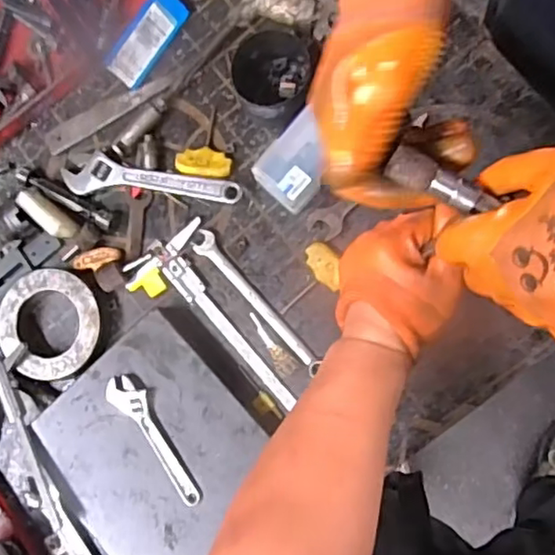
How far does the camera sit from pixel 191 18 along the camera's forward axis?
69.2 centimetres

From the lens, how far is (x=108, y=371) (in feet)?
2.082

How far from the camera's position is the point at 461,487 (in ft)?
4.521

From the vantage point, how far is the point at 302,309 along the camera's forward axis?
0.641 meters

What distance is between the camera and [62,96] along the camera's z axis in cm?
70.9

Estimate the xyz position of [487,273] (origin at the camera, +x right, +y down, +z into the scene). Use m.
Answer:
(0.113, -0.001, 0.351)

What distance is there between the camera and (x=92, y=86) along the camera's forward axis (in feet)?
2.312

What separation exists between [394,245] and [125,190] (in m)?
0.331

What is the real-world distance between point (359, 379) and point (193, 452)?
0.786 feet

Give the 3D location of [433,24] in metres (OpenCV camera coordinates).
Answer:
(0.081, -0.132, 0.354)

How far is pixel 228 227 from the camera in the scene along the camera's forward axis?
0.653 metres

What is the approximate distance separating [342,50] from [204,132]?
32.2 cm

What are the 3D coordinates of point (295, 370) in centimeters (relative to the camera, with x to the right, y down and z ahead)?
(1.6, 9.4, 62.2)

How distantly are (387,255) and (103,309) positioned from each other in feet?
1.069

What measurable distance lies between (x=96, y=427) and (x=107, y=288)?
0.479ft

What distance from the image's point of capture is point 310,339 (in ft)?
2.083

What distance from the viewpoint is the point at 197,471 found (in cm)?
60.5

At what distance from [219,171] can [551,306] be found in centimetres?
40.8
